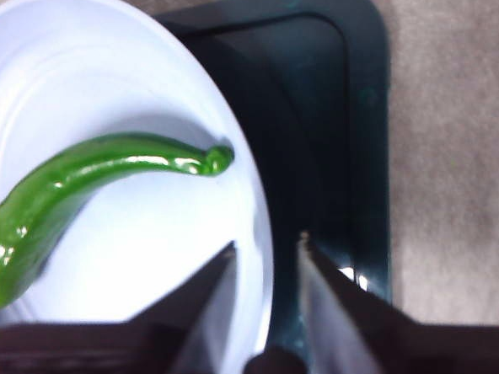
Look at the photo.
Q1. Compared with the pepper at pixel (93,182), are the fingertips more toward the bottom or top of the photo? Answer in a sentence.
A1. The fingertips are closer to the bottom edge than the pepper at pixel (93,182).

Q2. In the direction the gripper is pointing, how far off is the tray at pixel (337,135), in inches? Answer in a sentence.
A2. Only counting the approach direction, the tray at pixel (337,135) is forward of the fingertip plane by 0.7 in.

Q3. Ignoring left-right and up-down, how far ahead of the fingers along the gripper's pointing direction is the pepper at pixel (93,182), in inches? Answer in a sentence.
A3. The axial distance from the jaws to the pepper at pixel (93,182) is 1.1 in.

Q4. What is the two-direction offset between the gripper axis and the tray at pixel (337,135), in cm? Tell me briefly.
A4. Shift 2.5 cm right and 3.7 cm up.

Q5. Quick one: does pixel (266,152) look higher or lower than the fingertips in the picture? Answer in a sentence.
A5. Pixel (266,152) is higher in the picture.

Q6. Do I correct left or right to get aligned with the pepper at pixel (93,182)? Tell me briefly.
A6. The pepper at pixel (93,182) lies to the gripper's left.

